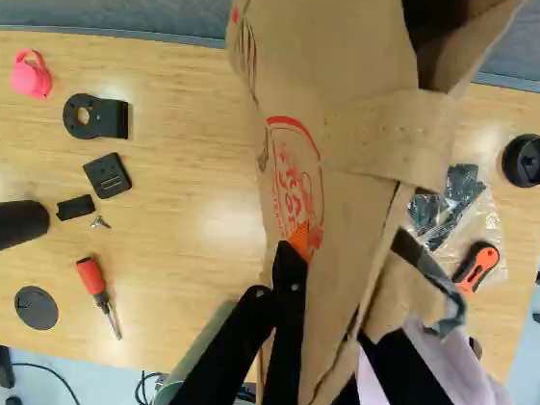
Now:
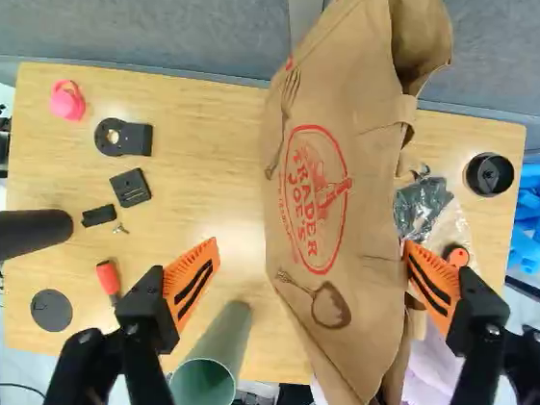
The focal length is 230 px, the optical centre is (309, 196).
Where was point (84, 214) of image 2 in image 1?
[59, 205]
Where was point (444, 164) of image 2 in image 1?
[477, 149]
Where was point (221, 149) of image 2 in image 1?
[209, 130]
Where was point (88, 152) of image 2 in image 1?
[57, 135]
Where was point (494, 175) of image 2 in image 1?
[535, 162]
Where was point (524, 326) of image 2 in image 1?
[536, 315]
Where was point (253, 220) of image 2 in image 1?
[249, 214]
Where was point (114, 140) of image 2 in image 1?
[84, 121]
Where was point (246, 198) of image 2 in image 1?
[240, 188]
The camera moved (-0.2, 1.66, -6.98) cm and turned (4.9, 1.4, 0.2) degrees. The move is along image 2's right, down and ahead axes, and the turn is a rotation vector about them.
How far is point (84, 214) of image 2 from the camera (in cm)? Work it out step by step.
Match in image 1: (59, 205)
Lens distortion: too large to triangulate
Depth by eye: about 45.0 cm
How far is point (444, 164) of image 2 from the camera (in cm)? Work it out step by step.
Match in image 1: (477, 149)
Lens distortion: small
Without the rotation = (477, 149) rotated by (-4.9, -1.4, -0.2) degrees = (466, 169)
Parallax in x = 466 - 444 = 22 px
Pixels from centre = 466 - 309 = 157 px
Depth = (focal length * move right - pixels from centre * move ahead) / parallax = (230 * (-0.2) - 157 * (-6.98)) / 22 = (-46 - (-1095.86)) / 22 = 1049.86 / 22 = 47.7 cm
